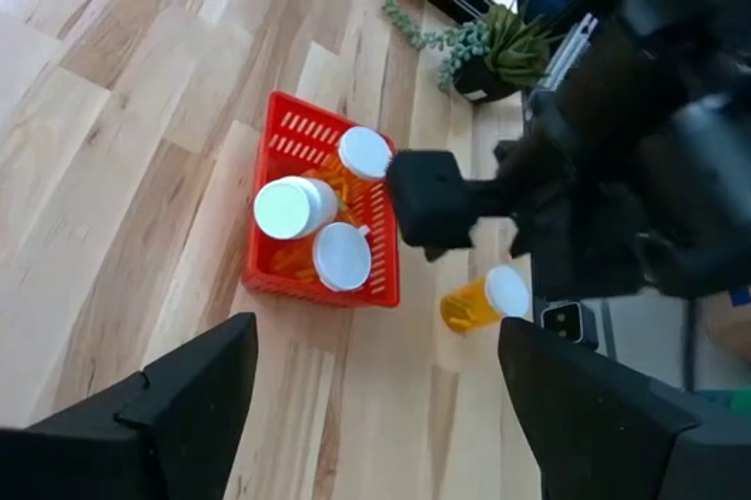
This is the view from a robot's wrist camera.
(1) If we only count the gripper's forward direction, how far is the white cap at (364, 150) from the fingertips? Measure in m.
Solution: 0.264 m
